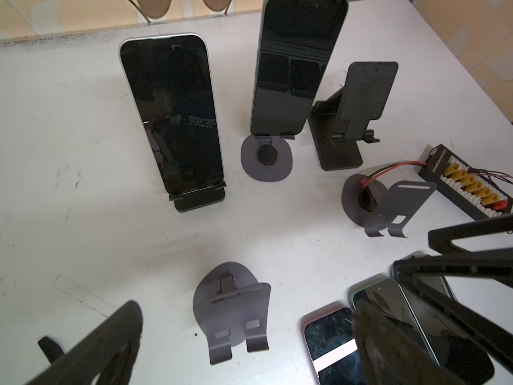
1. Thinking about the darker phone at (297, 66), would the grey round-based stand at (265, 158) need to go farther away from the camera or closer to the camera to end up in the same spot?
closer
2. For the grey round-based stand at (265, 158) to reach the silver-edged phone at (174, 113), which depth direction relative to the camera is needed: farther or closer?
closer
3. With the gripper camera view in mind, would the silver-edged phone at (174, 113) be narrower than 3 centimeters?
Nope
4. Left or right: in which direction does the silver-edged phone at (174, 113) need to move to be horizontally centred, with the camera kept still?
right
